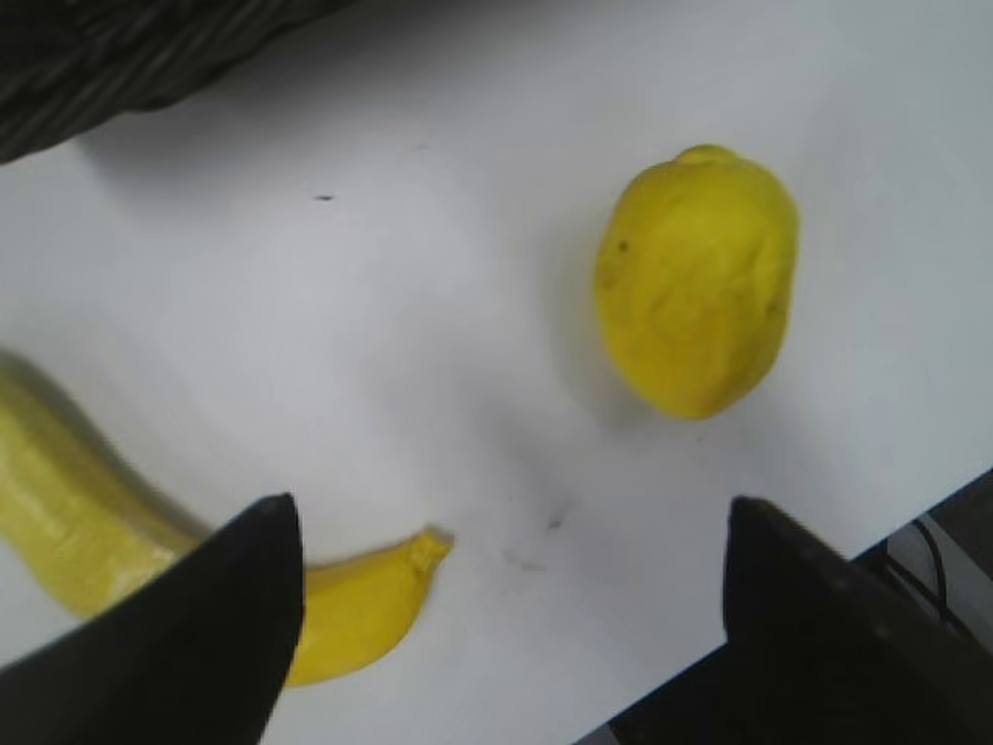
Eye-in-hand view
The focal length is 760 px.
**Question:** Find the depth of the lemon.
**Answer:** approx. 20.5 cm

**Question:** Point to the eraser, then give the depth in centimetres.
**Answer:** I don't see an eraser.

